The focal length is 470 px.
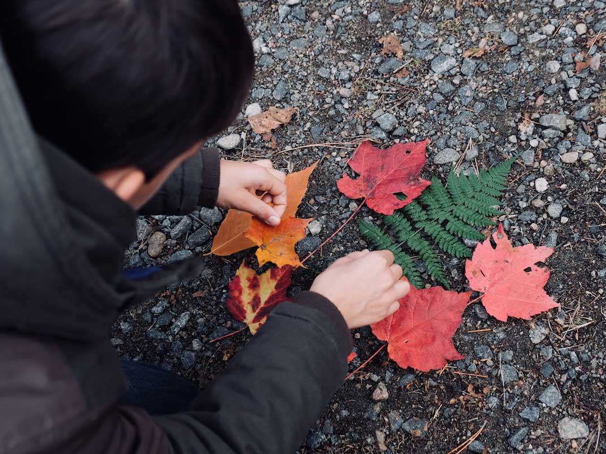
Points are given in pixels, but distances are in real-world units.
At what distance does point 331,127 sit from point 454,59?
2.31 ft

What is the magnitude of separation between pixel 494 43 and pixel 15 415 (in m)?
2.42

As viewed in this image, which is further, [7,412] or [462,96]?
[462,96]

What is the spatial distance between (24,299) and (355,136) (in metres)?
1.71

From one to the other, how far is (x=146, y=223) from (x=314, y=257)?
32.4 inches

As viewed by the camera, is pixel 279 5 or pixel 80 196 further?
pixel 279 5

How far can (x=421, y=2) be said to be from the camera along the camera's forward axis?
2486 mm

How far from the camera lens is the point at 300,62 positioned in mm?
2503

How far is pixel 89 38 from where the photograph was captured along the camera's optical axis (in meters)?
0.77

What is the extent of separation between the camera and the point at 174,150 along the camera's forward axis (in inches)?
37.7

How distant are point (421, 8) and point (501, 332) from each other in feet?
5.59

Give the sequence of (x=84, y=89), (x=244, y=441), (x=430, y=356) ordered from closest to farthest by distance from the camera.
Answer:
(x=84, y=89)
(x=244, y=441)
(x=430, y=356)

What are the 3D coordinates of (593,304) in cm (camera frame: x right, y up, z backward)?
(114, -30, -182)

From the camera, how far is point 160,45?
81 centimetres

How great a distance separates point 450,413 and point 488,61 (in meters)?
1.65

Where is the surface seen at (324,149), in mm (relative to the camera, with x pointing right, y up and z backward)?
(105, 377, -2284)

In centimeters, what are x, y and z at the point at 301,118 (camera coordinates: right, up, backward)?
(-1, 55, -238)

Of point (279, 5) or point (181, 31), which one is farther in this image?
point (279, 5)

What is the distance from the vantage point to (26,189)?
72cm

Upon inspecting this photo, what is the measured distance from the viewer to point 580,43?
223cm

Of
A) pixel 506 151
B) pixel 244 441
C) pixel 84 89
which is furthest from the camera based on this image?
pixel 506 151

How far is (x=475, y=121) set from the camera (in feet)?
7.18

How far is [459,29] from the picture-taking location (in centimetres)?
239
